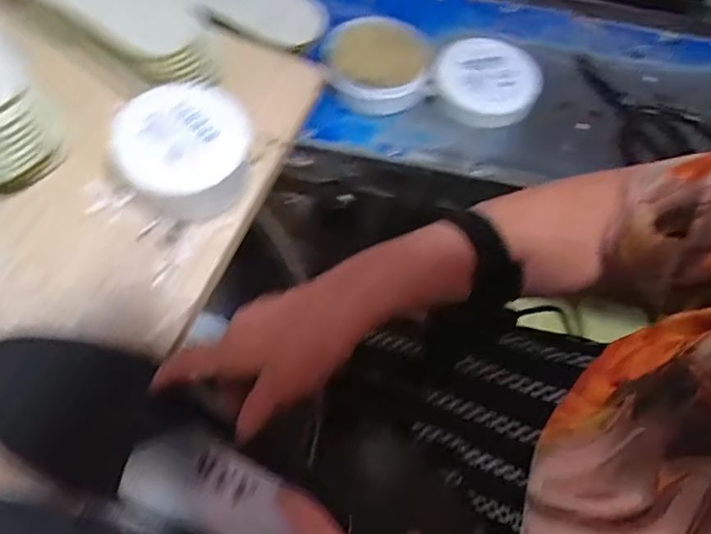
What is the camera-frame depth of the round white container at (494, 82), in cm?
66.0
